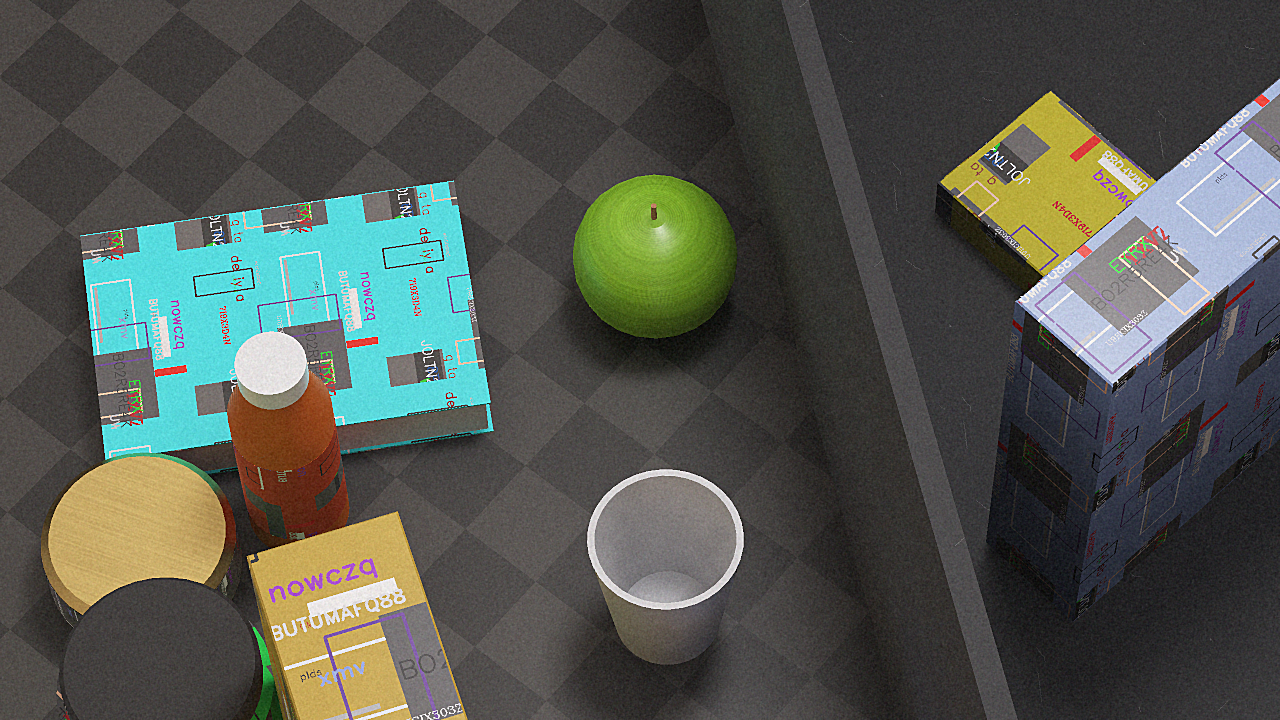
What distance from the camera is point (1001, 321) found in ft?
6.240

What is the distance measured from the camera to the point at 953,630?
1608 mm

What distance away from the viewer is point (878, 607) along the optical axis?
1.804m

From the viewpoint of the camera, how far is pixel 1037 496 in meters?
1.770

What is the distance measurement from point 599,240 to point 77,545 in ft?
0.870

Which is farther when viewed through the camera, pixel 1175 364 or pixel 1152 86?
pixel 1152 86

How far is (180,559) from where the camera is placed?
1.815 metres

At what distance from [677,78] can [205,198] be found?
8.97 inches

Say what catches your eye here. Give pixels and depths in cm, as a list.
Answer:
- cup (666, 561): 183.6 cm
- bottle (285, 443): 176.8 cm

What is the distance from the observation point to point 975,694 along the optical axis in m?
1.586

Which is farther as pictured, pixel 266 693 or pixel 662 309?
pixel 662 309

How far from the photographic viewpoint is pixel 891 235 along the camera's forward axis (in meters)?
1.925

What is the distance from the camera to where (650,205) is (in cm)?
185.9

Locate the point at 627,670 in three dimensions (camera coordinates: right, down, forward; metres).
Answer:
(-0.005, 0.135, 1.824)

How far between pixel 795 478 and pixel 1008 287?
0.450 ft

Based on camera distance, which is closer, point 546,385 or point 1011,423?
point 1011,423

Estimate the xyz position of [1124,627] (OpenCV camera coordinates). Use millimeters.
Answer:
(211, 116, 1827)

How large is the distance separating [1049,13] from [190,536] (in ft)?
1.589
